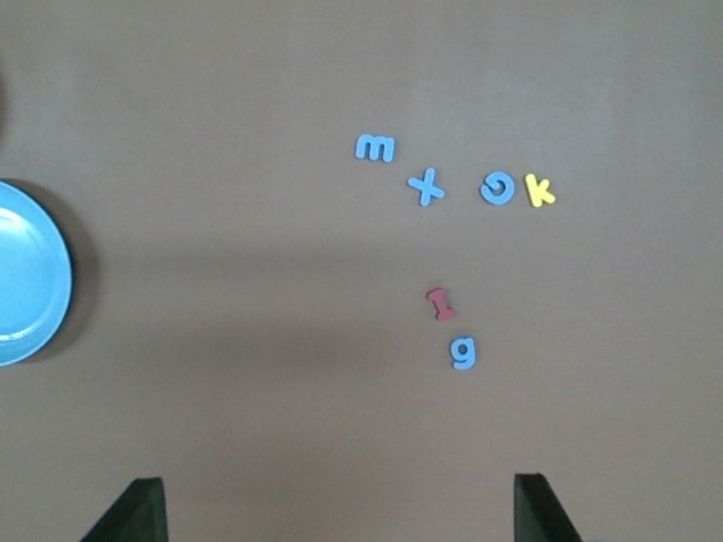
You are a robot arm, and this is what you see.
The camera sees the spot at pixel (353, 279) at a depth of 61 cm.
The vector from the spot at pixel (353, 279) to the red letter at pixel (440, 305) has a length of 9 cm.
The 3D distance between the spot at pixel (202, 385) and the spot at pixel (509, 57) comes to 46 cm.
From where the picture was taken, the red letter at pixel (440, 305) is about 60 cm away.
